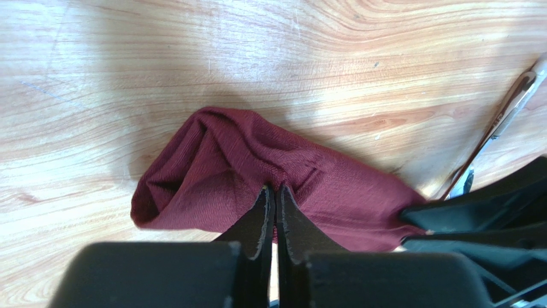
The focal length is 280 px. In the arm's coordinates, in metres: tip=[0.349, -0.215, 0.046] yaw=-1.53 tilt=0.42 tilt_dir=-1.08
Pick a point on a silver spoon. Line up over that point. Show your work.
Silver spoon: pixel (507, 115)
Spot straight below the gripper: (268, 176)
Error right in the image: about 0.239 m
Error up in the image: about -0.022 m (as if seen from straight overhead; perspective puts the point's pixel above the landing spot)
Image right, in the arm's axes = (cos(yaw), sin(yaw)) = (cos(-1.53), sin(-1.53)) = (0.041, -0.999)
Image up, in the arm's axes = (-sin(yaw), cos(yaw)) = (0.999, 0.041)
Move = error right * image right + error up * image up = 0.239 * (0.041, -0.999) + (-0.022) * (0.999, 0.041) = (-0.012, -0.240) m
New position = tip + move = (0.349, -0.215) + (-0.012, -0.240) = (0.337, -0.455) m
Distance to move = sqrt((-0.012)^2 + (-0.240)^2) = 0.240 m
Lined up already (within 0.02 m)? 0.240 >= 0.02, so no
